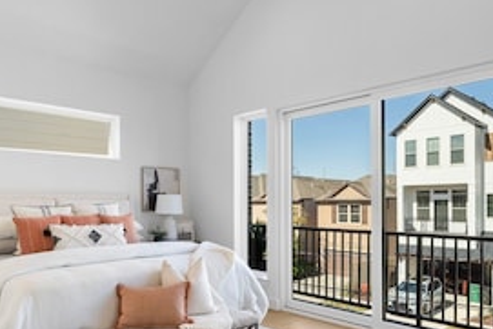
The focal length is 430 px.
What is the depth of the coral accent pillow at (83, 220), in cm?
387.5
